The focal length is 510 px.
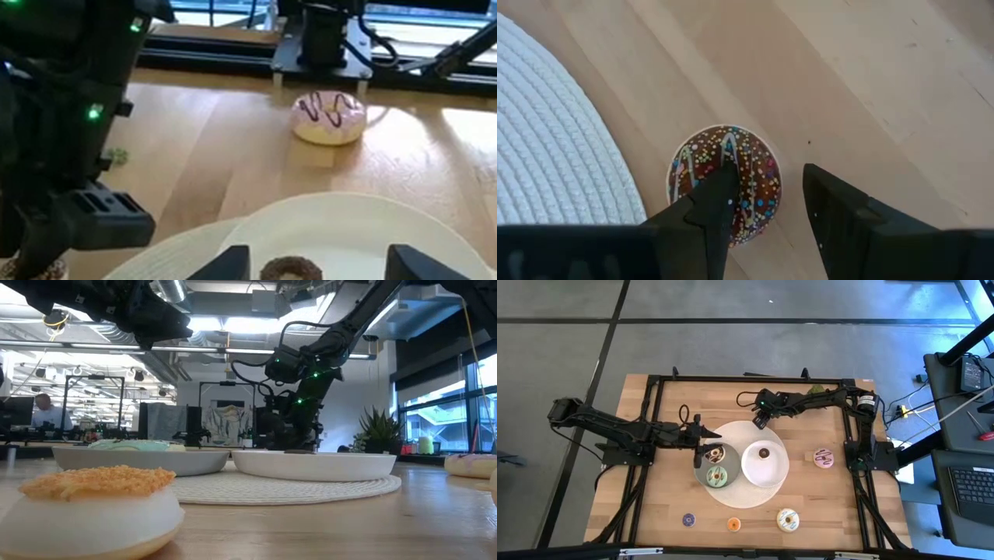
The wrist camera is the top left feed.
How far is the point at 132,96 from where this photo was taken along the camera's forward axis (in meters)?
0.624

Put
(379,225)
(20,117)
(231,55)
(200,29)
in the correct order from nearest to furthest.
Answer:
(20,117)
(379,225)
(231,55)
(200,29)

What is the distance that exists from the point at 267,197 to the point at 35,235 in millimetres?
199

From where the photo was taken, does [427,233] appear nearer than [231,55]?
Yes

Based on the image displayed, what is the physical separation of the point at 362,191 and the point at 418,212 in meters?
0.076

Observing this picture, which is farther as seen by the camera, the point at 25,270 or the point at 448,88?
the point at 448,88

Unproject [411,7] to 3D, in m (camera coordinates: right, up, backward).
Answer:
(0.298, 0.241, -0.926)

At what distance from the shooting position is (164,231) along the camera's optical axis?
416 mm

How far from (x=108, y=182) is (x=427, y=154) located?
31.9 cm

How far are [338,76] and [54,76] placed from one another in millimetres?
408

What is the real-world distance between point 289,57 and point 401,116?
0.166 metres

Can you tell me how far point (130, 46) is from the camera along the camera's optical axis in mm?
303

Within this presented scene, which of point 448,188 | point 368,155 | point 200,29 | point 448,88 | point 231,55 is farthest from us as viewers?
point 200,29

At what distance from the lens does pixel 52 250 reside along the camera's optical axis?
339mm

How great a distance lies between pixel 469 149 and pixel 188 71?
0.368 m

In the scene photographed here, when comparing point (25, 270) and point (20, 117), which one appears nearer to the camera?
point (20, 117)

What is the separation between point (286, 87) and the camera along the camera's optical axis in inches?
25.59

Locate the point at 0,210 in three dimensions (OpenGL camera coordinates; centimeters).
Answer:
(-17.1, -4.9, -35.5)

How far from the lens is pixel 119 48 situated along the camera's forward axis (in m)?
0.298

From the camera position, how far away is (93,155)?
1.024 ft

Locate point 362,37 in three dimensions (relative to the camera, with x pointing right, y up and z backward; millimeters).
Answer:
(160, 142, -707)

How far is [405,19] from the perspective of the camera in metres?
0.914

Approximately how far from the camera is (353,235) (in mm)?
398
